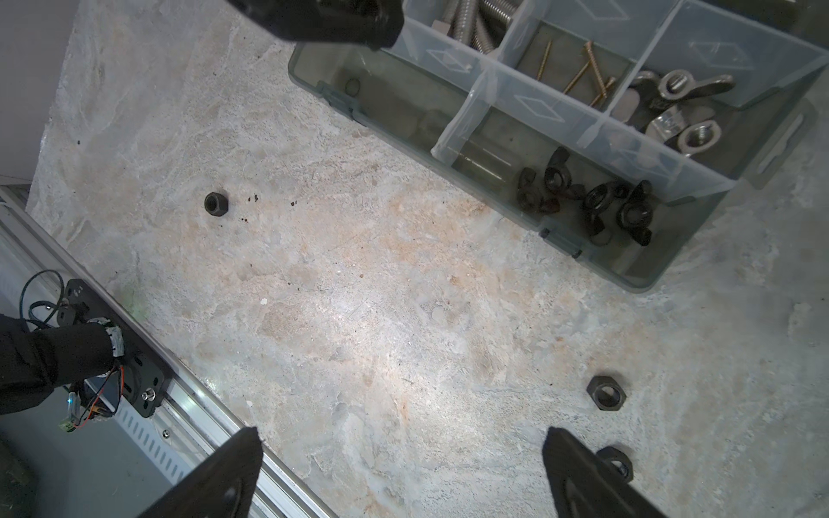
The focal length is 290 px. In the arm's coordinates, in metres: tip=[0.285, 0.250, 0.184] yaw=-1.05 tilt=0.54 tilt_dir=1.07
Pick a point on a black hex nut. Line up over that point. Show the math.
Black hex nut: pixel (614, 457)
Going straight down, the gripper lands at: (454, 338)
Error right in the image ≈ 0.120 m
Error up in the image ≈ -0.076 m
Image right, in the arm's axes = (cos(yaw), sin(yaw)) = (cos(-1.05), sin(-1.05)) = (0.498, -0.867)
Image up, in the arm's axes = (-sin(yaw), cos(yaw)) = (0.867, 0.498)
Move = error right × image right + error up × image up = 0.120 × (0.498, -0.867) + (-0.076) × (0.867, 0.498) = (-0.006, -0.142) m
New position = tip + move = (0.285, 0.250) + (-0.006, -0.142) = (0.279, 0.108) m
Distance to move = √((-0.006)² + (-0.142)²) = 0.142 m
Lined up already (within 0.02 m)? 0.142 ≥ 0.02, so no
